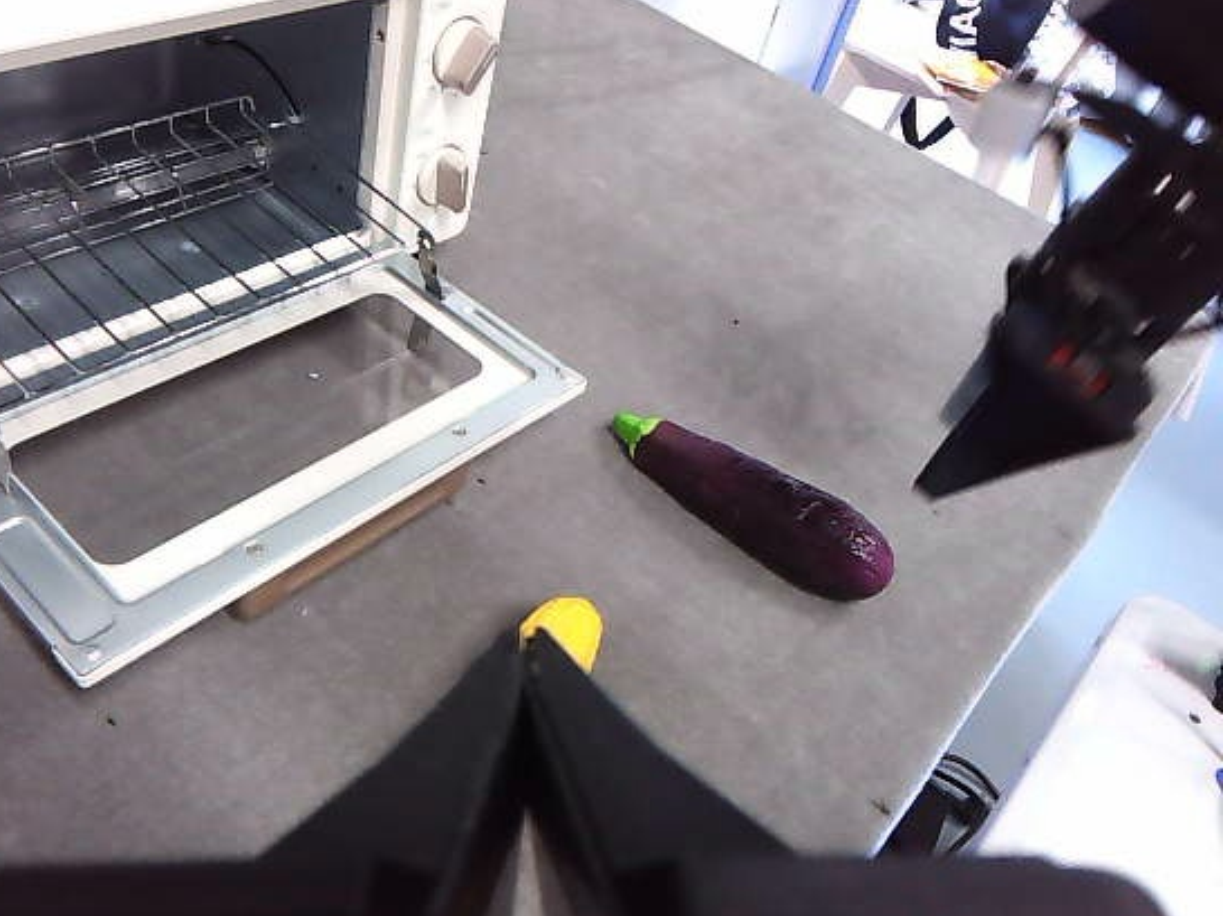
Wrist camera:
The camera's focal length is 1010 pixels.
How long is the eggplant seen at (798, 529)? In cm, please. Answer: 15.4 cm, roughly.
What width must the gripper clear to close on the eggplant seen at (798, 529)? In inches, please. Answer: Maybe 1.8 in.
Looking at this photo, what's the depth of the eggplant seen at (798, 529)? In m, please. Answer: 0.516 m.
